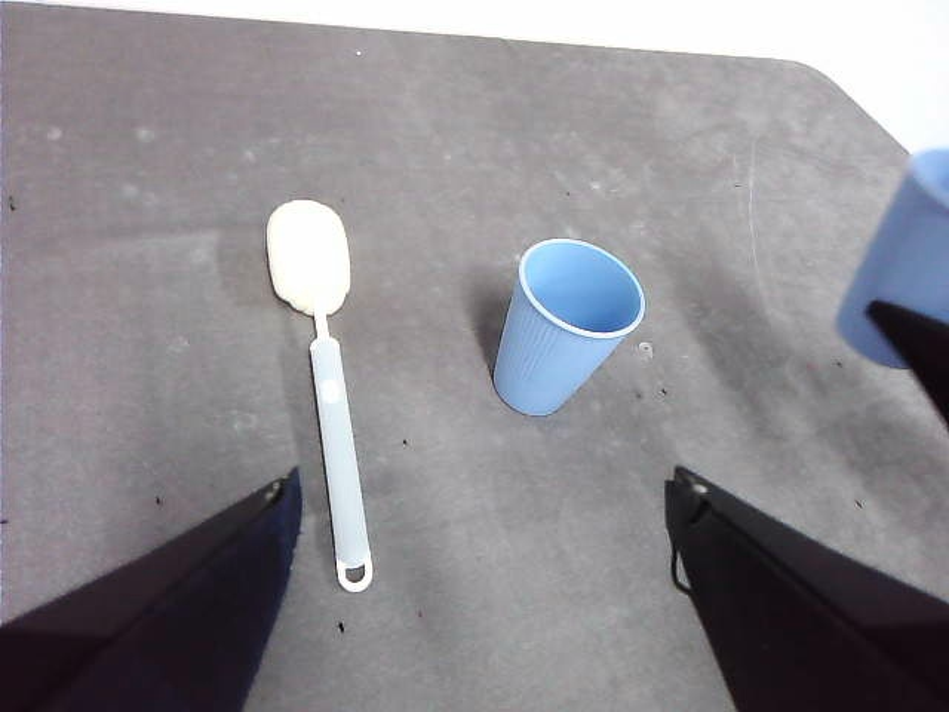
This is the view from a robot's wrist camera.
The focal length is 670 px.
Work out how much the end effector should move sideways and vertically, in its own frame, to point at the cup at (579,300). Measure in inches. 2.5 right and 2.1 down
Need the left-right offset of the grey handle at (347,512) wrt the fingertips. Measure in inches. 3.1 left
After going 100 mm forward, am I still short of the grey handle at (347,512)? yes
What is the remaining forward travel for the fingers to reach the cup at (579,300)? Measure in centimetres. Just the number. 33.2
